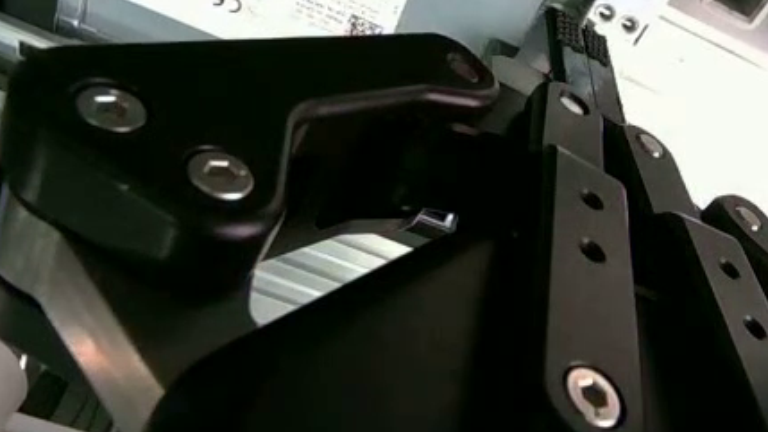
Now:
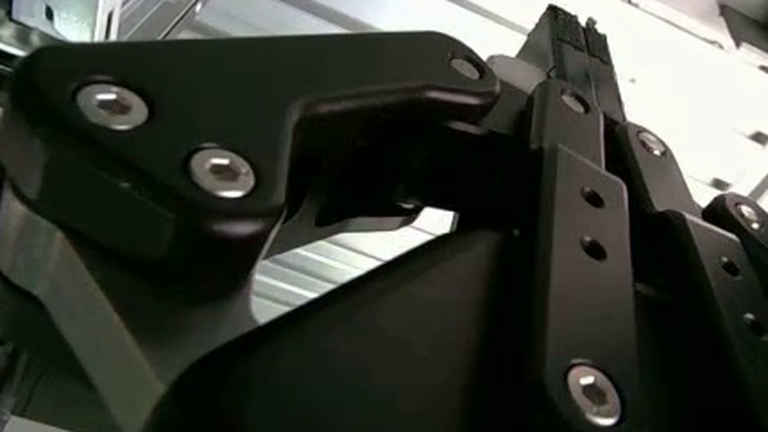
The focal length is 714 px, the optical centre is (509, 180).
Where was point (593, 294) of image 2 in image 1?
on the gripper
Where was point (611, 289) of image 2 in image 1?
on the gripper
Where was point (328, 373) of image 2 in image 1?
on the gripper
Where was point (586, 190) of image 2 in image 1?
on the gripper
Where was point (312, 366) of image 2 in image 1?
on the gripper
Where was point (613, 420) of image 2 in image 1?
on the gripper
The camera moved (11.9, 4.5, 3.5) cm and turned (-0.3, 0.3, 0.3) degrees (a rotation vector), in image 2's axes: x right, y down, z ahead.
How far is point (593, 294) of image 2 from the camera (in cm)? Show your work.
Same point in image 1: it moves with the camera, so can't triangulate
Depth by eye ~ 8.3 cm
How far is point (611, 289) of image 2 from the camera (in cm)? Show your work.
Same point in image 1: it moves with the camera, so can't triangulate
Depth by eye ~ 8.6 cm
